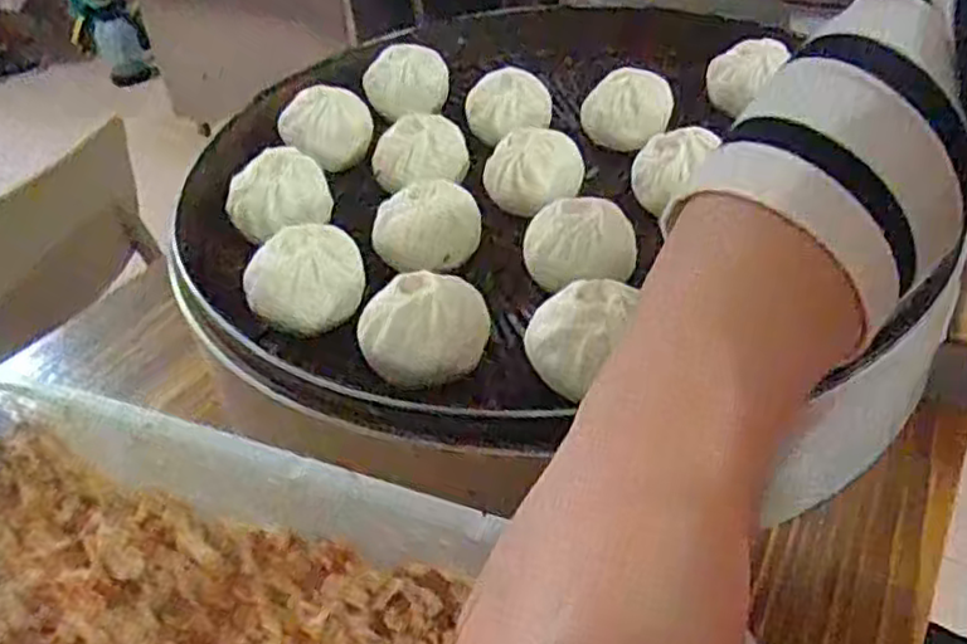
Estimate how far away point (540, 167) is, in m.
0.55
